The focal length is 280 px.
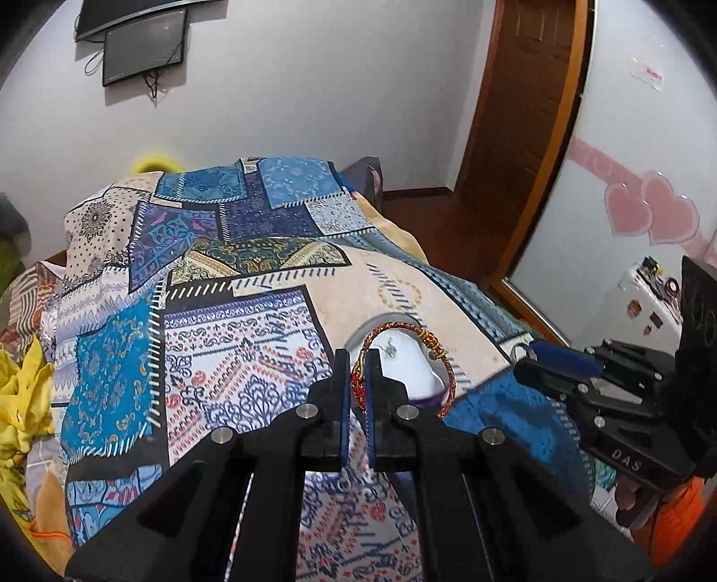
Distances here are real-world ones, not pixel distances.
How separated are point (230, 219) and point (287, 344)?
17.38 inches

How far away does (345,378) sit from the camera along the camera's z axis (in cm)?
10.1

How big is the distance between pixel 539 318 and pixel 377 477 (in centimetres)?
121.7

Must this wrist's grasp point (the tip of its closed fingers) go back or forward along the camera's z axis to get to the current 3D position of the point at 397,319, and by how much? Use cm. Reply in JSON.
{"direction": "forward", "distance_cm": 13.8}

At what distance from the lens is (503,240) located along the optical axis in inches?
68.14

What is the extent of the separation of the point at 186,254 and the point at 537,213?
120.8cm

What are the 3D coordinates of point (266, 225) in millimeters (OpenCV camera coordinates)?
(-207, -139, 580)

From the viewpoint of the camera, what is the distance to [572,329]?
0.929 meters

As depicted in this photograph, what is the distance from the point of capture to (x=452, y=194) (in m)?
2.115

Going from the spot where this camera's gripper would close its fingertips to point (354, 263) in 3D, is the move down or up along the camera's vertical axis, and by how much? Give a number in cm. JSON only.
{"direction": "up", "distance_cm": 6.8}

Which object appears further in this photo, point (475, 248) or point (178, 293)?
point (475, 248)

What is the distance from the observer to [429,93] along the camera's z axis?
4.734 feet

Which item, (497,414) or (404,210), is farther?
(404,210)

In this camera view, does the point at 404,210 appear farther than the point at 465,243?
Yes

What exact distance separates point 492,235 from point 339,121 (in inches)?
51.26

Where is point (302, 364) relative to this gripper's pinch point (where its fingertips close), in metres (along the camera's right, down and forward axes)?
(-0.054, 0.038, 0.122)

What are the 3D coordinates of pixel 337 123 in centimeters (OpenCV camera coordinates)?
(-12.4, -92.1, 134.4)

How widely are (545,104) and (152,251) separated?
6.514ft

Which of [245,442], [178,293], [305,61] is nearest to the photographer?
[245,442]

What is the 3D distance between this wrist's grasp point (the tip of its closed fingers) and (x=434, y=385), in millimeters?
116

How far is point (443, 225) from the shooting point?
1819 millimetres

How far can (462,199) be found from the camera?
2.035 metres

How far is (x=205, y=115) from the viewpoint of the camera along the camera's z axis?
3.131 ft

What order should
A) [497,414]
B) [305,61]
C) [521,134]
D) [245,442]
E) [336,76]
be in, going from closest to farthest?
[245,442] < [497,414] < [305,61] < [336,76] < [521,134]

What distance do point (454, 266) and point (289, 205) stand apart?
1110 millimetres

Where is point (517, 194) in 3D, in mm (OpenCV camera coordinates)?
(1057, -626, 1553)

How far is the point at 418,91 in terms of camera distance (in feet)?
4.600
